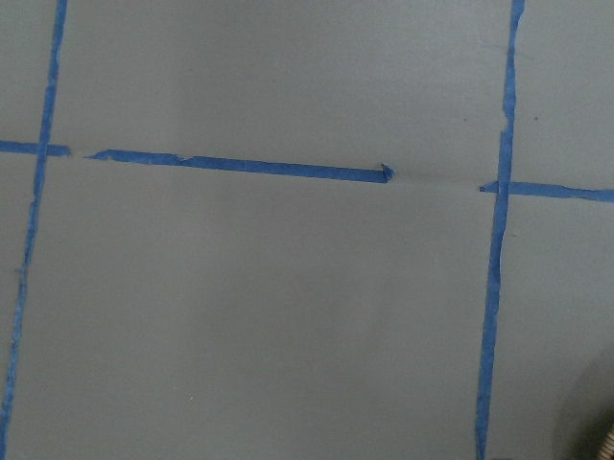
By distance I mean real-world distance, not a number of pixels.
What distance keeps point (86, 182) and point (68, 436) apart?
0.219 metres

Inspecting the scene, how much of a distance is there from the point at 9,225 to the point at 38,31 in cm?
17.9

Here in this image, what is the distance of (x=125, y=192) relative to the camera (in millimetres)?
385

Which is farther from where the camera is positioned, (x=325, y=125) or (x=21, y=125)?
(x=21, y=125)

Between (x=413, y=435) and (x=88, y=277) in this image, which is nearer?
(x=413, y=435)

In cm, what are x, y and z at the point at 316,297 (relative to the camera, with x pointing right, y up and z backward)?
(0.6, -5.7, -36.3)

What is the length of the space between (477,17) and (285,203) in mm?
219

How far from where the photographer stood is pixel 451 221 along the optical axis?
14.00 inches

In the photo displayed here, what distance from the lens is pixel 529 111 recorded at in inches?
13.95

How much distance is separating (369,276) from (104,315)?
22.9 centimetres

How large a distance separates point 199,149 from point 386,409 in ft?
0.866

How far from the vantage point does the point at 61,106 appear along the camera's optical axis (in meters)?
0.395

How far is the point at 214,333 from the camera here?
370 mm

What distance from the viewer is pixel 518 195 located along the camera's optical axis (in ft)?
1.152

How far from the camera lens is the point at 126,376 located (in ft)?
1.232

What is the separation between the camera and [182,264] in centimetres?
37.6

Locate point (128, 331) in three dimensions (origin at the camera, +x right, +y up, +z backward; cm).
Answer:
(-15.3, -8.7, -37.7)

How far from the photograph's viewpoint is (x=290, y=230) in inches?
14.51

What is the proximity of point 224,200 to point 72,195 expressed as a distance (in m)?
0.137

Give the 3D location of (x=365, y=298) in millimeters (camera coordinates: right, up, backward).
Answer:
(46, -57, -359)

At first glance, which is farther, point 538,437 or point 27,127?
point 27,127
